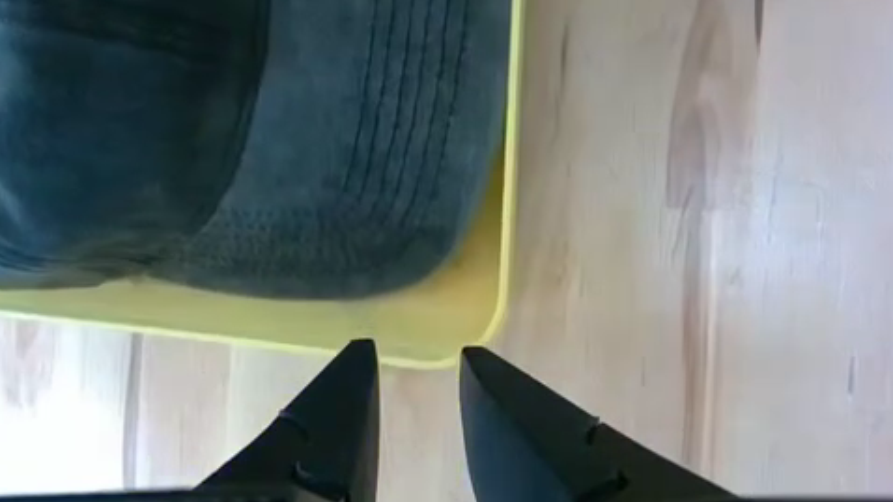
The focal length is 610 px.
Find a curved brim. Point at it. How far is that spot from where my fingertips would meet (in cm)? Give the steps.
Where the fingertips would meet: at (427, 371), depth ~ 11.0 cm
Curved brim: at (348, 209), depth ~ 19.5 cm
Ahead = object depth - fingertip depth = 19.5 - 11.0 = 8.5 cm
Right of the fingertips ~ -1.7 cm
Down from the fingertips ~ -3.7 cm
Straight-line distance = sqrt(ahead**2 + right**2 + down**2) = sqrt(8.5**2 + (-1.7)**2 + (-3.7)**2) = 9.4 cm
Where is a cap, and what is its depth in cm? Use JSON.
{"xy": [176, 101], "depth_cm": 17.7}
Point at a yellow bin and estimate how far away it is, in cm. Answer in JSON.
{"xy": [438, 316], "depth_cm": 20.5}
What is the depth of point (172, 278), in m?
0.222
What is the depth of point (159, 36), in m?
0.169
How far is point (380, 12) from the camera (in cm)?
18.0
